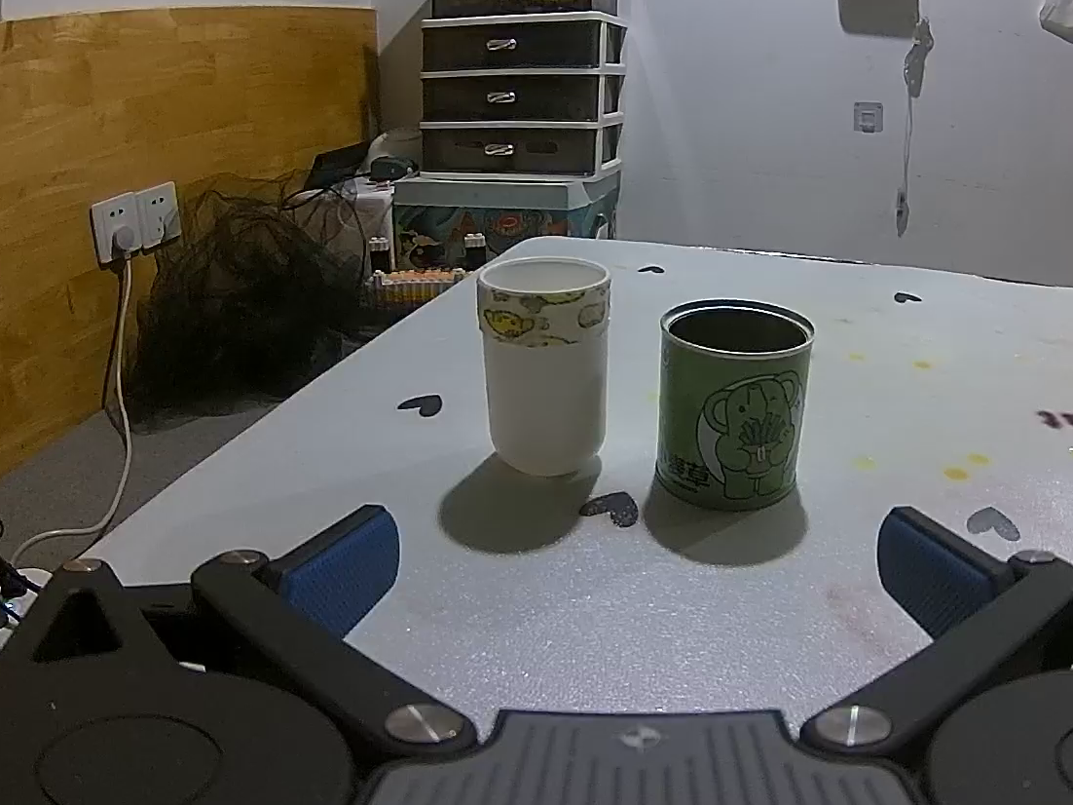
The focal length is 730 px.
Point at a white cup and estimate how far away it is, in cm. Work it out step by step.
Pixel: (544, 374)
Opposite edges: (543, 257), (543, 477)
Size in the image = 477 − 257 = 220 px
Actual size ≈ 11.0 cm
Depth = focal length × actual size ÷ size in the image = 730 × 11.0 ÷ 220 = 36.5 cm
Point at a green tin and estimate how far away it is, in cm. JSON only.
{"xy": [734, 403], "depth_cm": 32.3}
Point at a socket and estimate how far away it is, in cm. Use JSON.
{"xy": [135, 221], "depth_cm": 84.4}
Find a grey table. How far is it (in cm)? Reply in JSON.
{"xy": [834, 606], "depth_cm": 27.7}
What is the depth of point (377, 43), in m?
1.391
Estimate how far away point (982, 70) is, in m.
1.164
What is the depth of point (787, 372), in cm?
32.3
